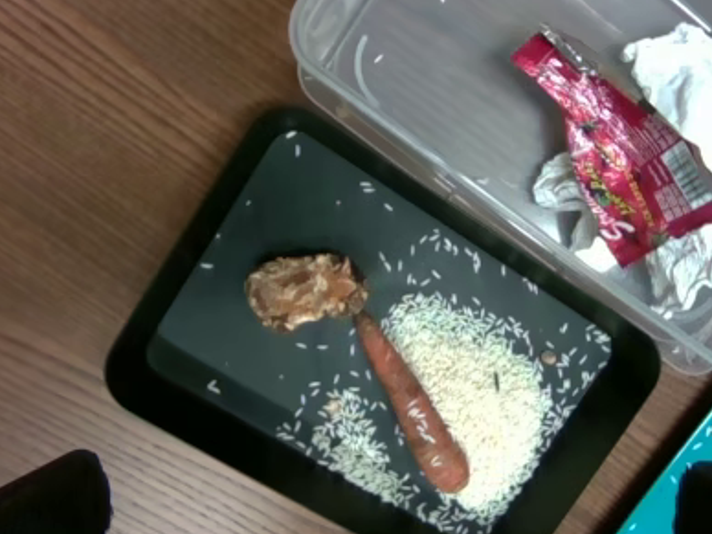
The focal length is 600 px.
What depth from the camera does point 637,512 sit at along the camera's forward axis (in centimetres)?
38.0

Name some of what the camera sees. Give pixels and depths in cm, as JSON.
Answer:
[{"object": "black tray", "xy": [200, 316], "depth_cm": 35.7}]

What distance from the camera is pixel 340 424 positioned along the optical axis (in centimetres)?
36.9

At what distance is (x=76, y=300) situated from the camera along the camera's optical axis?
0.354 metres

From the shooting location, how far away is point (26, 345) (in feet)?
1.169

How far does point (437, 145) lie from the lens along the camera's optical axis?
1.143 ft

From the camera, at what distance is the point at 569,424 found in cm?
37.3

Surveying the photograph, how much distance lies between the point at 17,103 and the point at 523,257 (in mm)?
300

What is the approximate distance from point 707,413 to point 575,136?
0.692ft

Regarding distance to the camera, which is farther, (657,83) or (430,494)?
(430,494)

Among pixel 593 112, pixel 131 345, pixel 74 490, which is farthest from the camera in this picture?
pixel 131 345

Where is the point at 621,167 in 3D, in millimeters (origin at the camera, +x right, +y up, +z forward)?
(145, 54, 316)

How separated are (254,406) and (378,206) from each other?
14.2 cm

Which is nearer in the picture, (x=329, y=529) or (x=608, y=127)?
(x=608, y=127)

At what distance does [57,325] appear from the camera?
13.99 inches

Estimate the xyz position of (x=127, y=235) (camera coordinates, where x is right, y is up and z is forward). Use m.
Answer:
(-0.130, 0.018, 0.350)

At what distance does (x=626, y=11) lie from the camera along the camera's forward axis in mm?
341

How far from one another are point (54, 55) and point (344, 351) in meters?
0.230
